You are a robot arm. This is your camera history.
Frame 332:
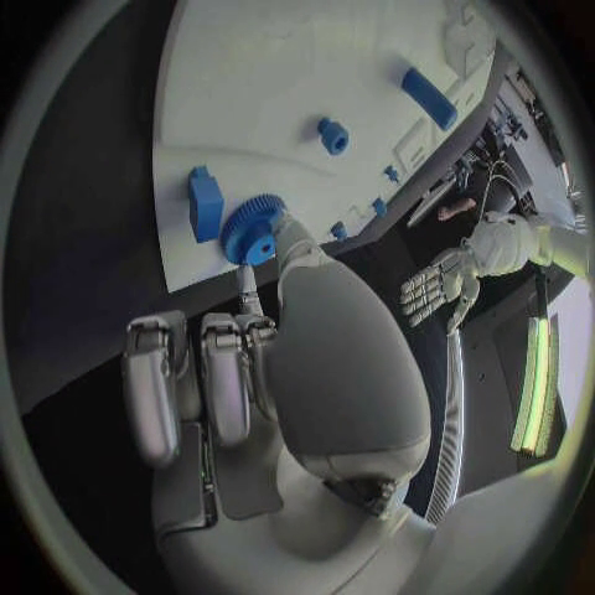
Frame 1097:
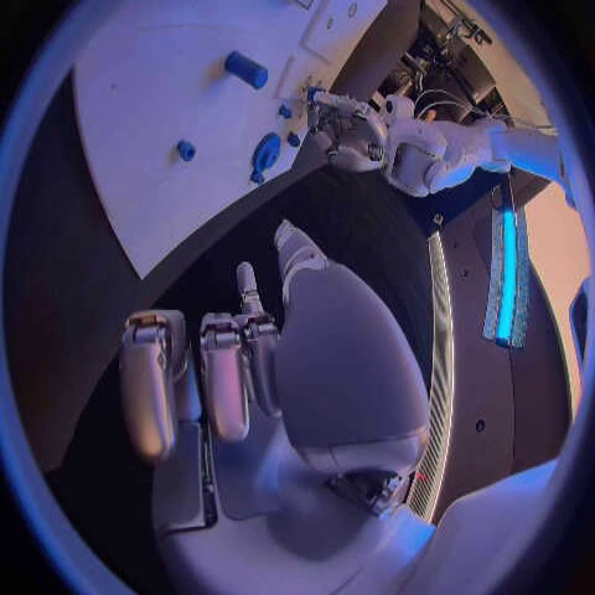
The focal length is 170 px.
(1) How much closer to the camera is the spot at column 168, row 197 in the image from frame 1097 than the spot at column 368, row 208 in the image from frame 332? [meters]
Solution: 0.137 m.
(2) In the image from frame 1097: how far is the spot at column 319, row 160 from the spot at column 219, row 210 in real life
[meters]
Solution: 0.476 m.
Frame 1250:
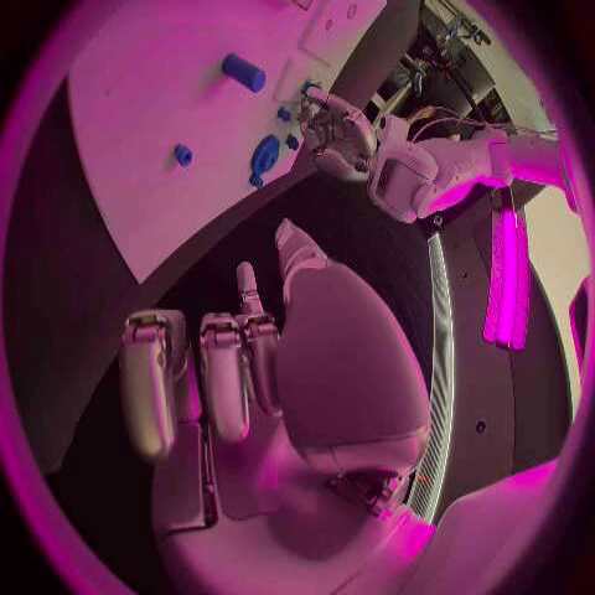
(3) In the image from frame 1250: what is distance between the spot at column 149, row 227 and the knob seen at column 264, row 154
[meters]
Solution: 0.189 m.
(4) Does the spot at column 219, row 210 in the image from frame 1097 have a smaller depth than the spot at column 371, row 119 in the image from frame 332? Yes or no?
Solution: No.
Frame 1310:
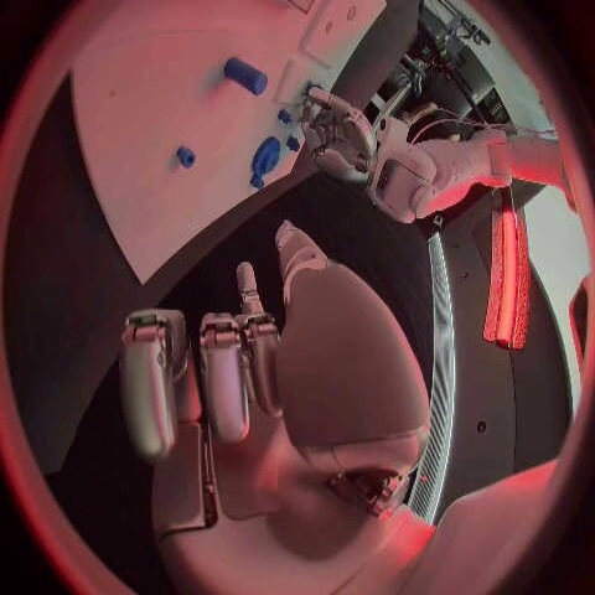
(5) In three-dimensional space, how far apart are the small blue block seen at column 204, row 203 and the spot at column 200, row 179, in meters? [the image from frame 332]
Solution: 0.015 m.
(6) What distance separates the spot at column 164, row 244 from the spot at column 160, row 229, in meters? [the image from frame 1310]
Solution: 0.027 m.
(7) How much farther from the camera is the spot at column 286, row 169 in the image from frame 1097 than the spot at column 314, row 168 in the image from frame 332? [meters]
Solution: 0.276 m.
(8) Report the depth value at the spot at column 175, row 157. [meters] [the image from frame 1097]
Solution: 0.109 m.
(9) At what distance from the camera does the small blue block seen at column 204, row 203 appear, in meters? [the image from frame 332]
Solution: 0.060 m.
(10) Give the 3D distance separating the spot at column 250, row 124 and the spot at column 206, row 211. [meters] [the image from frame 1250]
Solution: 0.119 m.
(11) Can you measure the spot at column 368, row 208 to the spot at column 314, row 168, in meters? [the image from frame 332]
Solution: 0.213 m.
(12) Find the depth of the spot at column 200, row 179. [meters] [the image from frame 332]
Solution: 0.064 m.
